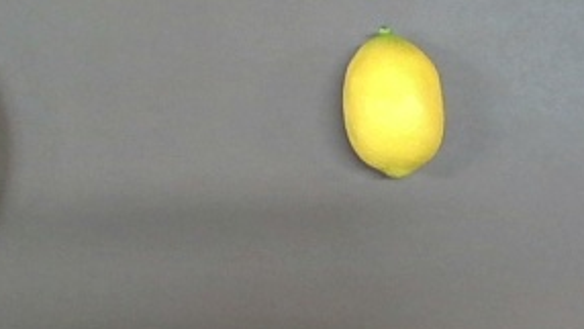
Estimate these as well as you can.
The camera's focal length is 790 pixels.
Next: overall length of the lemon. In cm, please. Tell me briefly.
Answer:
Around 8.9cm, longest side.
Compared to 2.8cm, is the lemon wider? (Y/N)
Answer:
Y
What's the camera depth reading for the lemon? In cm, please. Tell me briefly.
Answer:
That's 47.8cm.
